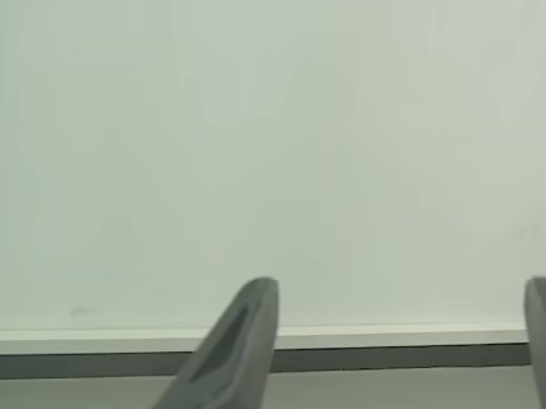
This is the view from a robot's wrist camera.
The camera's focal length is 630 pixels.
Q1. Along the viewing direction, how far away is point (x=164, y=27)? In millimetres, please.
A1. 576 mm

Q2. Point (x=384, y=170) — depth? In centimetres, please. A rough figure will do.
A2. 63 cm

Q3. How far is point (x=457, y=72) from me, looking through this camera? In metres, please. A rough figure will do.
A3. 0.58 m

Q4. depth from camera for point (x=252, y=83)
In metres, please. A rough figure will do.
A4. 0.59 m

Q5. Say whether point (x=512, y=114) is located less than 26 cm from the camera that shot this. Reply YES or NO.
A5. NO

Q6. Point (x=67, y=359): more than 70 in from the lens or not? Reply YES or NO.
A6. NO

